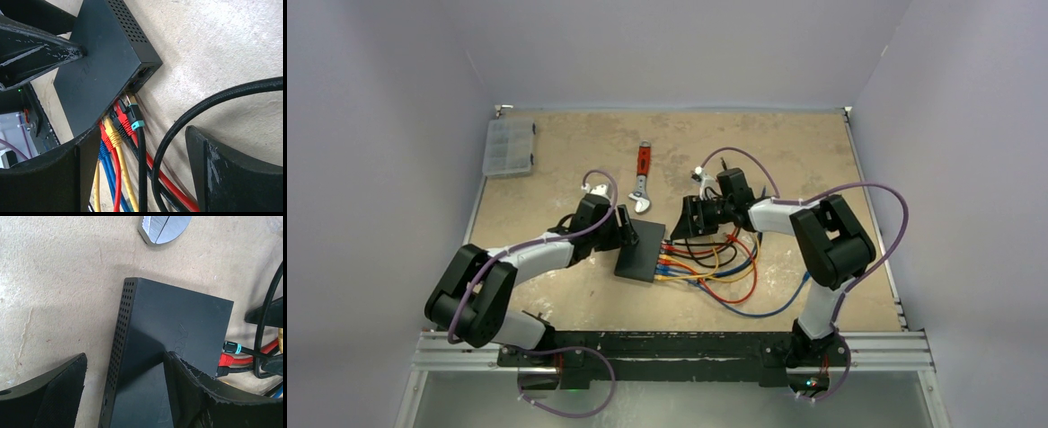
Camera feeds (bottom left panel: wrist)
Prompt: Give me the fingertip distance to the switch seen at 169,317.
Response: Estimated at 43 mm.

